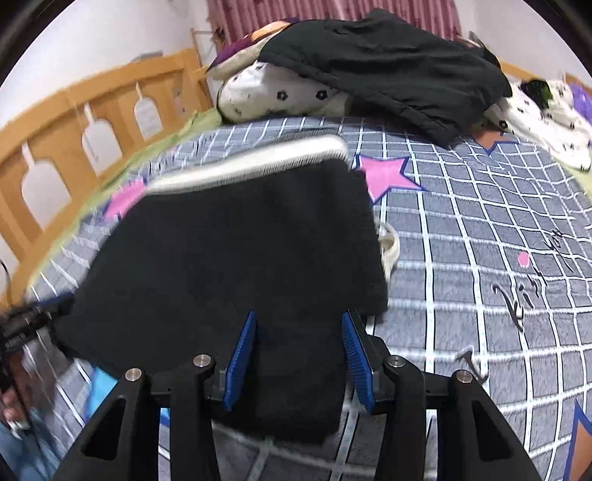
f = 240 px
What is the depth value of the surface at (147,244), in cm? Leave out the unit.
21.1

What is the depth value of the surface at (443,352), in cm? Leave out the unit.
11.8

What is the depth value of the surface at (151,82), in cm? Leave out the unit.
66.7

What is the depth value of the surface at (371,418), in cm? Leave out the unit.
9.9

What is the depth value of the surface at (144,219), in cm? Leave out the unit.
24.6

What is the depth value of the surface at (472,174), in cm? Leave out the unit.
25.8

